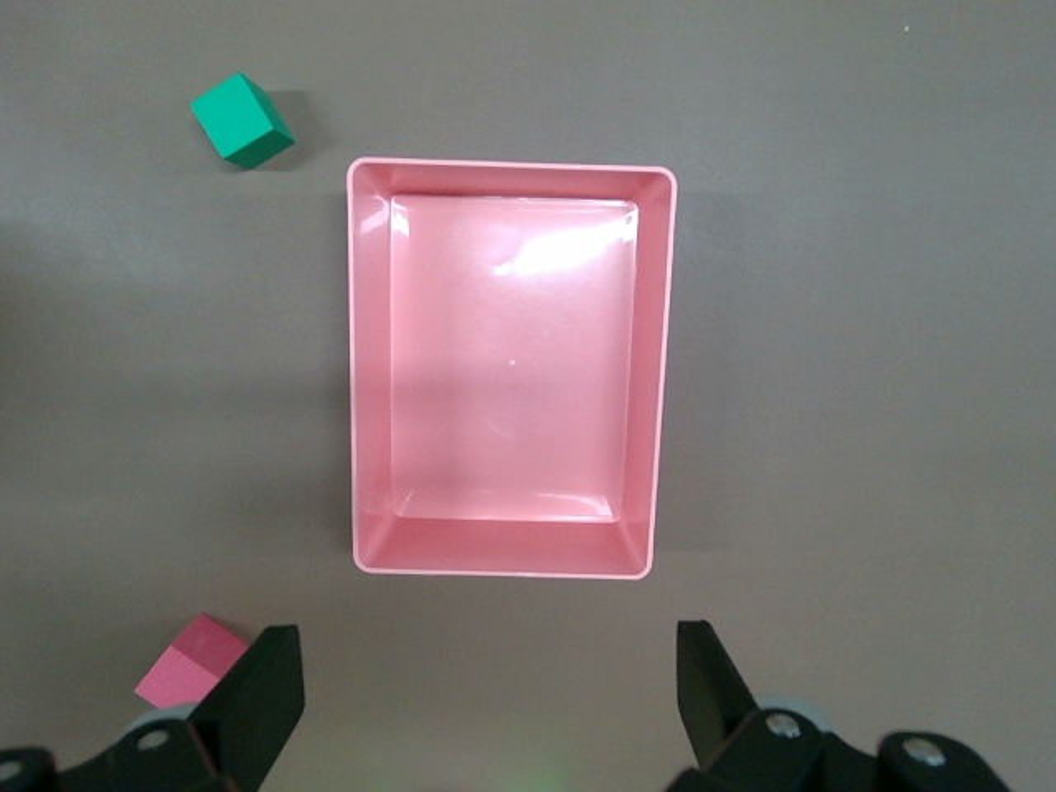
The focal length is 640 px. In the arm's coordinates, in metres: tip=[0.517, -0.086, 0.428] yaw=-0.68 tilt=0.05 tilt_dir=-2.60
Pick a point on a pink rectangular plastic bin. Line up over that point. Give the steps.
Pink rectangular plastic bin: at (367, 353)
Where the gripper would land: (523, 388)
Error right in the image ≈ -0.128 m
Error up in the image ≈ 0.037 m
Image right, in the arm's axes = (cos(yaw), sin(yaw)) = (cos(-0.68), sin(-0.68)) = (0.778, -0.629)
Image up, in the arm's axes = (-sin(yaw), cos(yaw)) = (0.629, 0.778)
Move = error right * image right + error up * image up = -0.128 * (0.778, -0.629) + 0.037 * (0.629, 0.778) = (-0.076, 0.109) m
Target = tip + move = (0.517, -0.086) + (-0.076, 0.109) = (0.441, 0.023) m
Distance to move = sqrt((-0.076)^2 + 0.109^2) = 0.133 m
Lined up already (within 0.02 m)? 0.133 >= 0.02, so no
